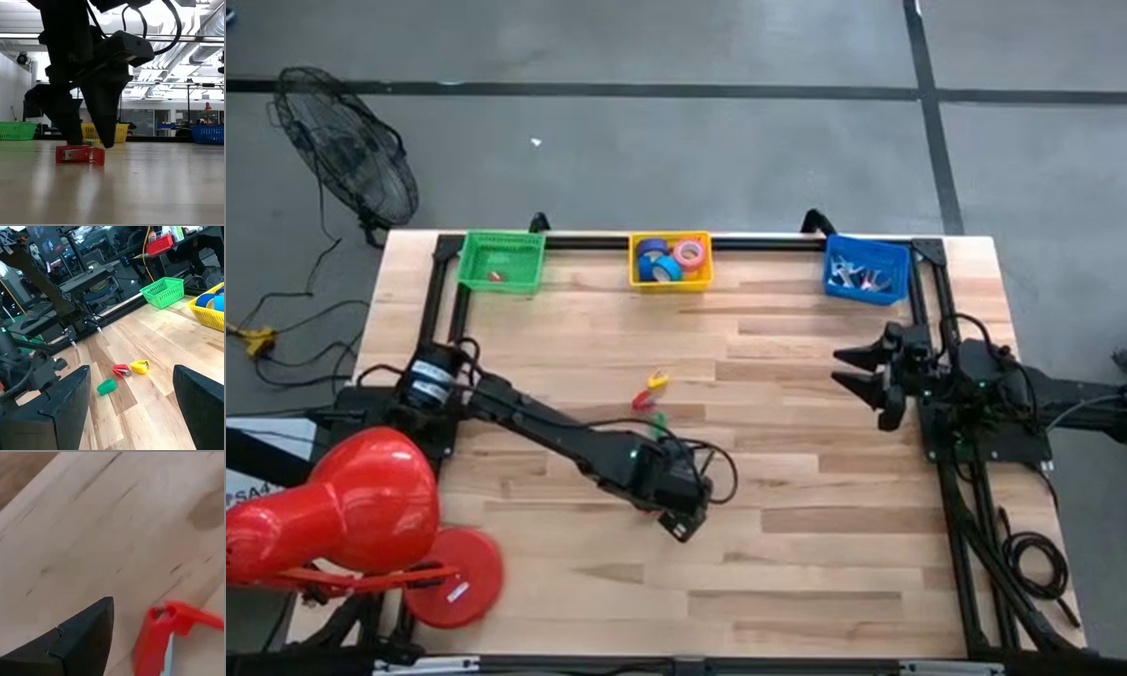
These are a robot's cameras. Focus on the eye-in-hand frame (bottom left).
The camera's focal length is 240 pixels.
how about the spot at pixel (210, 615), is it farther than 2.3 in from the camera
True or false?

True

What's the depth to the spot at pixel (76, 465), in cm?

10.8 cm

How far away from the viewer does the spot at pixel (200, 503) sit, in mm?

111 mm

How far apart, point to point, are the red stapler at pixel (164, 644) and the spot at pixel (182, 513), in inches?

2.4 in

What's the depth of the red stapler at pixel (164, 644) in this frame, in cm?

10.7 cm

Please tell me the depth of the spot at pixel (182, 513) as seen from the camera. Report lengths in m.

0.112 m

